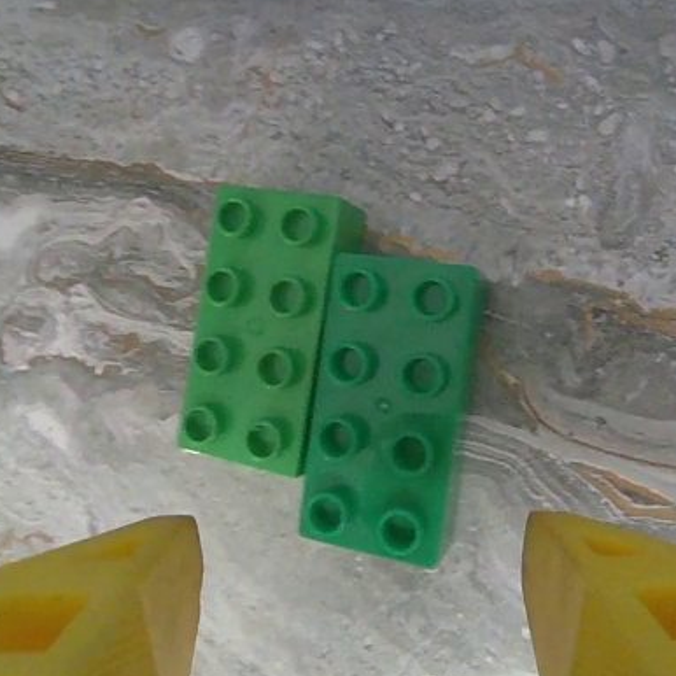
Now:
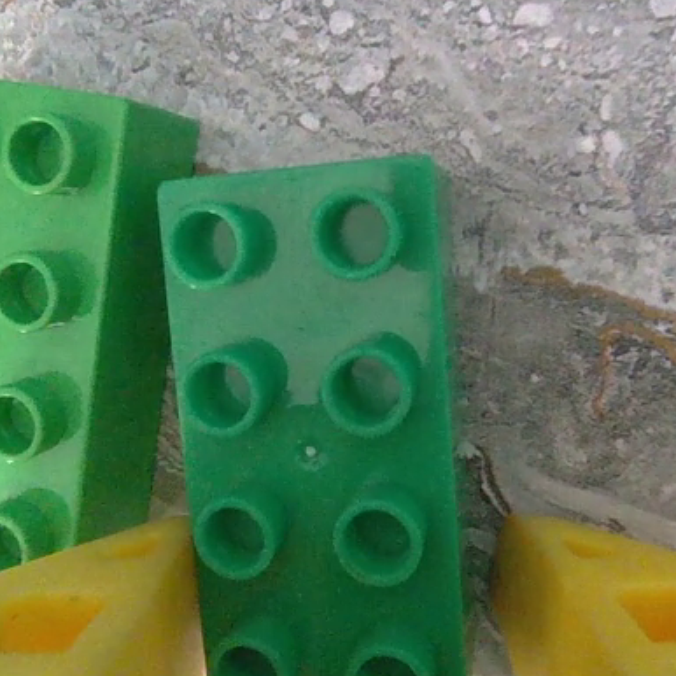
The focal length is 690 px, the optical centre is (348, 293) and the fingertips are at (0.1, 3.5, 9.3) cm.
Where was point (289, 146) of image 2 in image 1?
[404, 210]
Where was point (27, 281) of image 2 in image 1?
[287, 291]
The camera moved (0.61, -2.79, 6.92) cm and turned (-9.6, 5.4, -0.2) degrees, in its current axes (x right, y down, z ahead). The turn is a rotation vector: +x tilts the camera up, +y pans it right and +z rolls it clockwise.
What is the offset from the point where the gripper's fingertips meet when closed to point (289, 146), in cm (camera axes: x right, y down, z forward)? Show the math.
Same point in image 1: (404, 210)
Lens distortion: small
With the camera's turn undone = (404, 210) rotated by (9.6, -5.4, 0.2) degrees = (340, 90)
Shift in y = 90 - 146 = -56 px
Pixels from centre = 90 - 293 = -203 px
Depth = (focal length * move down - pixels from centre * move ahead) / shift = (690 * (-2.79) - (-203) * 6.92) / (-56) = (-1925.1 - (-1404.76)) / (-56) = -520.34 / (-56) = 9.3 cm
Right of the camera = (x - centre x) * depth / focal length = (289 - 348) * 9.3 / 690 = -0.8 cm
Down from the camera = (y - centre y) * depth / focal length = (146 - 293) * 9.3 / 690 = -2.0 cm
From the fingertips = (right, down, depth) - fingertips = (-0.8, -2.0, 9.3) - (0.1, 3.5, 9.3) = (-0.9, -5.5, 0.0) cm
Between the fingers? no
